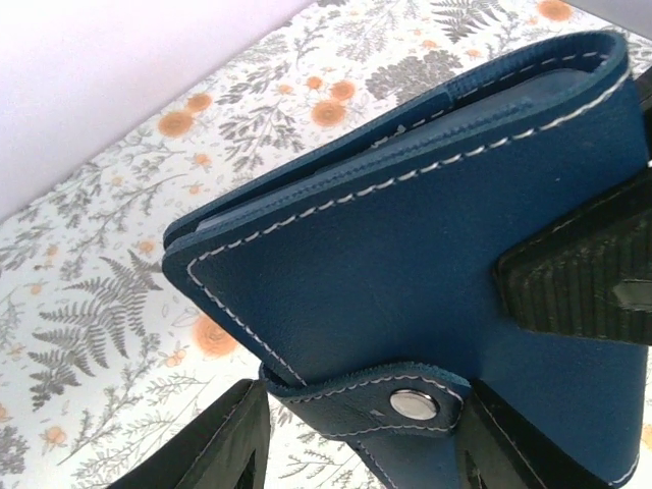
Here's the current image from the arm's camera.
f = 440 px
1. Who is nearer to the camera, point (136, 33) or the closed holder at (379, 265)?
A. point (136, 33) B. the closed holder at (379, 265)
B
2. Let me know the depth of point (363, 161).
A. 118 mm B. 395 mm C. 64 mm D. 216 mm
C
3. Can you tell how far point (44, 35) is from the camera?
A. 209 mm B. 407 mm
B
